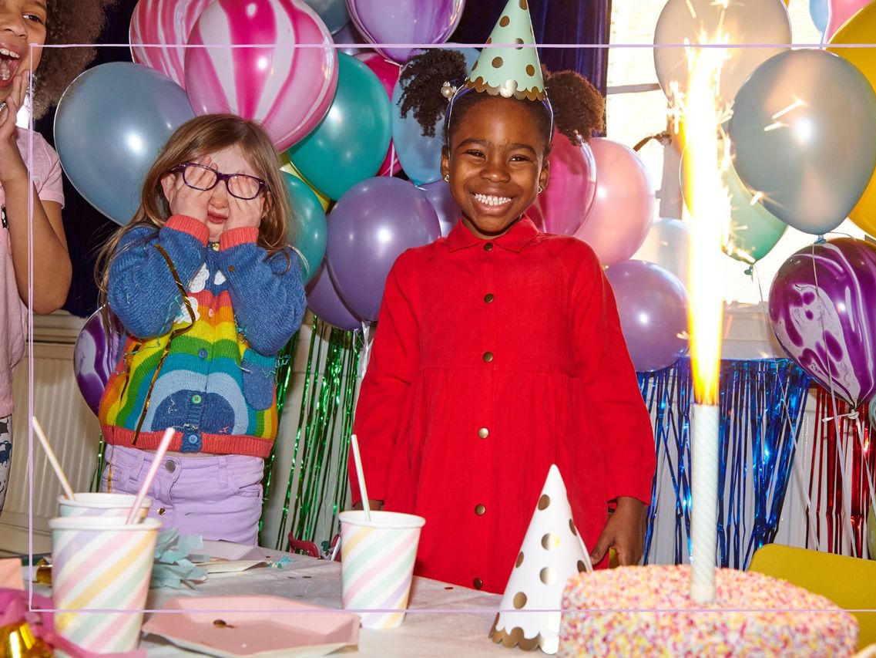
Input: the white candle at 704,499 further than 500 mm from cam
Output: yep
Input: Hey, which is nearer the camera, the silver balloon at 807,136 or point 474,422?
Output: point 474,422
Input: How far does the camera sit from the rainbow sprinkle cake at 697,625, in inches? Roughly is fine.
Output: about 38 in
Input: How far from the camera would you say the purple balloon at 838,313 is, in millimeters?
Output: about 2477 mm
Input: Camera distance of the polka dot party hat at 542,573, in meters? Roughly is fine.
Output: about 1.25 m
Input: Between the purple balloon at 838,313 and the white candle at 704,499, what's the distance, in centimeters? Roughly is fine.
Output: about 159 cm
